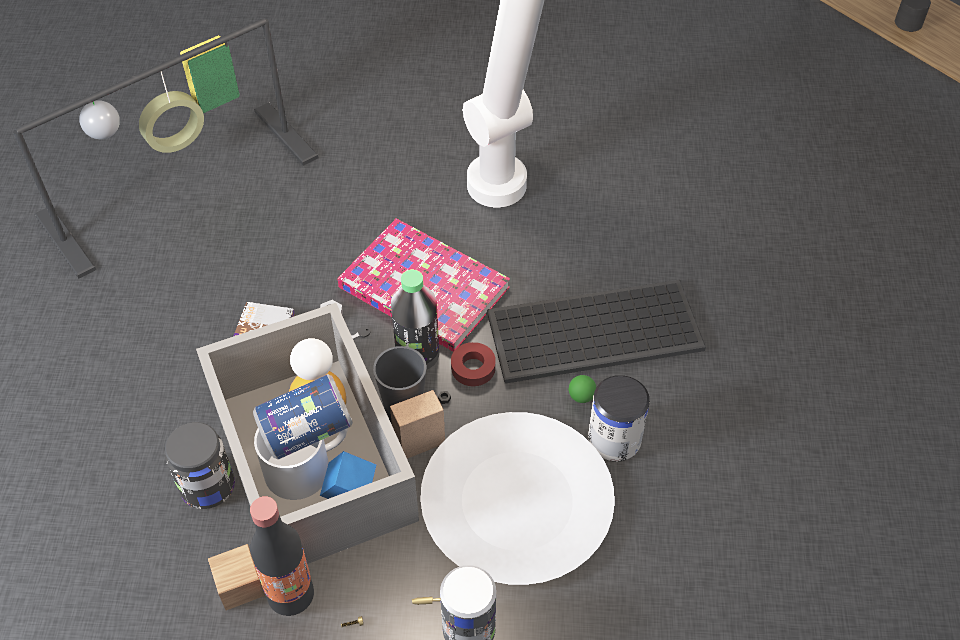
Query: The cube at x=346, y=475 is less than 8 feet from camera, true? Write 1 for yes and 0 for no.
Result: 1
Query: how far is the keyboard at x=594, y=331 from point x=584, y=546 in real life
No need to be exact.
Result: 1 foot
Query: From the camera, how far is point x=447, y=263? No need to be exact.
Result: 6 feet
